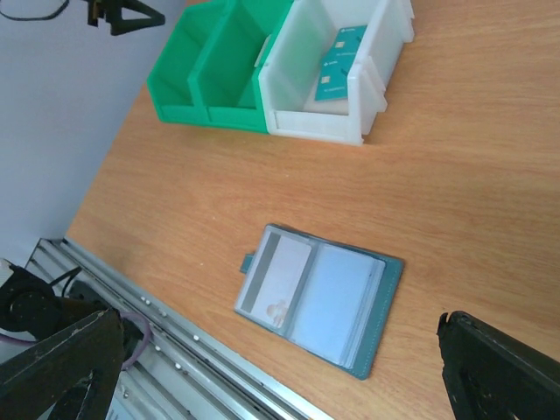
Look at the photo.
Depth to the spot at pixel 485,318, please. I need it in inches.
Approx. 9.9 in

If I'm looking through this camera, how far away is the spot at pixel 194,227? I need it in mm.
Approx. 458 mm

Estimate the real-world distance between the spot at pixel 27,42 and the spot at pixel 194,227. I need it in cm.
Approx. 48.4 cm

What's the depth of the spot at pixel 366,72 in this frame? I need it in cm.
Approx. 30.3 cm

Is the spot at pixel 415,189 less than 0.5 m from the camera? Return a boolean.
True

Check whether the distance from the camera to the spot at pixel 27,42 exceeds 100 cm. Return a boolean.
False

